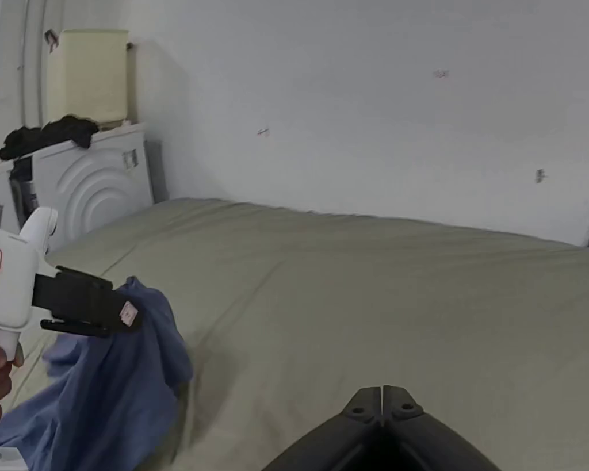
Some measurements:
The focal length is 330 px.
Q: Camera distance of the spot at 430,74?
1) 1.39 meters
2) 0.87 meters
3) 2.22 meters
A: 2
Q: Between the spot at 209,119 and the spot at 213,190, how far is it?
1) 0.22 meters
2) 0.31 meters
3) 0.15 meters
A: 2
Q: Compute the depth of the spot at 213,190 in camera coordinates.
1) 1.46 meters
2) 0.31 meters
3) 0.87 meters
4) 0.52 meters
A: 1
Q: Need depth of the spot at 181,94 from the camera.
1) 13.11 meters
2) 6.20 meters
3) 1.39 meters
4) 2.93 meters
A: 3
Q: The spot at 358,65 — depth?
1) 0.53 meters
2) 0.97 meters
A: 2
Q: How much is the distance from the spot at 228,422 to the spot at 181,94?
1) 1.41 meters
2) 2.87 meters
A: 1
